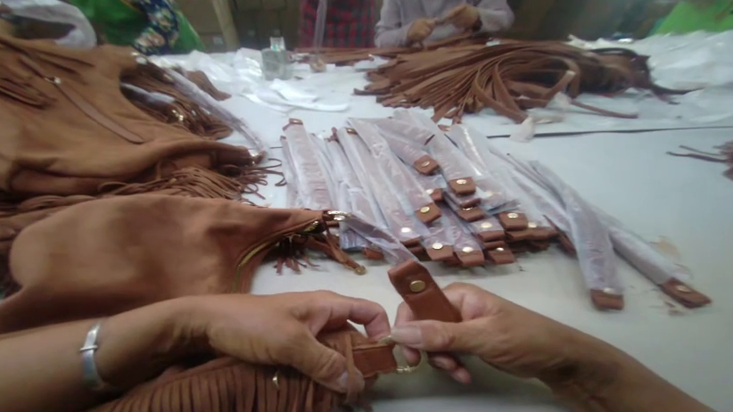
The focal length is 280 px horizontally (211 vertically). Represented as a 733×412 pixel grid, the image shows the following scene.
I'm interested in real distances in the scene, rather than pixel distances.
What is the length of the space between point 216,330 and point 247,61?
130.7 centimetres

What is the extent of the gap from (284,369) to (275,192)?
33.6 cm

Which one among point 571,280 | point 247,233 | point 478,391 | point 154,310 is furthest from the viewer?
point 571,280

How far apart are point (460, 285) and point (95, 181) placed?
383 mm

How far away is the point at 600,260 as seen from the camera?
11.87 inches

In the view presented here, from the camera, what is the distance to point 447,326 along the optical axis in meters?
0.161

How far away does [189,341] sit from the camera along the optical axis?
145 millimetres

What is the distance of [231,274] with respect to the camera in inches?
9.97

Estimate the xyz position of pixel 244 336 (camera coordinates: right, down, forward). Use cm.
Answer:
(-6.8, 9.5, 13.8)

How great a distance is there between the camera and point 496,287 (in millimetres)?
291

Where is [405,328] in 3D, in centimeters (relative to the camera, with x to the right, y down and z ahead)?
(2.4, 10.0, 16.3)

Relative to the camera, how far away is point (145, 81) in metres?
0.528

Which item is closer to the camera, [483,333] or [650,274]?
[483,333]

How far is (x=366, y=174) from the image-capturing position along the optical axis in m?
0.397

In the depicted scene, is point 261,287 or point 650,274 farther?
point 650,274

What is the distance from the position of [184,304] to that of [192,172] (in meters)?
0.264

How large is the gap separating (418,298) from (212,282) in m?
0.188

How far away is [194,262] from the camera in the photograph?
24.6cm

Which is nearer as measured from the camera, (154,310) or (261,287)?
(154,310)

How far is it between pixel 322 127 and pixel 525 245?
1.699ft

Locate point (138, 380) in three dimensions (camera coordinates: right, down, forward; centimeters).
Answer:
(-13.4, 13.5, 13.5)

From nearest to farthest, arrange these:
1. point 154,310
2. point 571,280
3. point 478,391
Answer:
point 154,310 < point 478,391 < point 571,280

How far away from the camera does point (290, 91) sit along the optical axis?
2.790 feet
